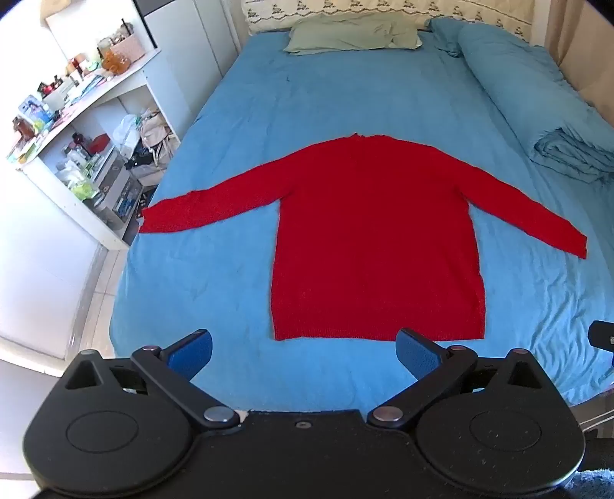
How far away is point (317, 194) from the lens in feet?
2.160

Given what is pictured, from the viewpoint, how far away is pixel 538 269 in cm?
49.2

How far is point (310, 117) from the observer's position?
82.1 cm

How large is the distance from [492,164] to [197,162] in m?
0.863

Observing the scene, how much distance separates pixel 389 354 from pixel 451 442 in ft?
1.497

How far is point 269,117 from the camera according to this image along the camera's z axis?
848mm

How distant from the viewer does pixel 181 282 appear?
1.958 feet

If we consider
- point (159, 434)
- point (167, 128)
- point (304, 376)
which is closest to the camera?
point (159, 434)

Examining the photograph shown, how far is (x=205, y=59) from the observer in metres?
1.138

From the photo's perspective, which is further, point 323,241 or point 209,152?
point 209,152

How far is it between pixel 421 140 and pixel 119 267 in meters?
1.395

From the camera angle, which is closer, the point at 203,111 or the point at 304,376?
the point at 304,376

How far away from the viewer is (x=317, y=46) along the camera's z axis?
1.065m

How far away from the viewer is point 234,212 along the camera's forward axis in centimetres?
66.5

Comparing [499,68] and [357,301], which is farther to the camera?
[499,68]

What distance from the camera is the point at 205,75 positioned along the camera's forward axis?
3.822 feet

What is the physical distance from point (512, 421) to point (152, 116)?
1342mm

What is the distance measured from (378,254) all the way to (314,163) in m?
0.309

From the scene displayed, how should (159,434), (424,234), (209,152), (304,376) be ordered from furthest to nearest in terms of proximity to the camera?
(209,152)
(424,234)
(304,376)
(159,434)

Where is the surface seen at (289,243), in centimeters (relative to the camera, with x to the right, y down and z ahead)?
(-3.4, -4.9, 60.7)

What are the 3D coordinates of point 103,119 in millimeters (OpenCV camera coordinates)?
(-915, -669, 928)

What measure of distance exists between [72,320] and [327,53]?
1.759m

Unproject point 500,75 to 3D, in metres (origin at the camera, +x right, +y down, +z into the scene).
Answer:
(0.692, -0.675, 0.657)
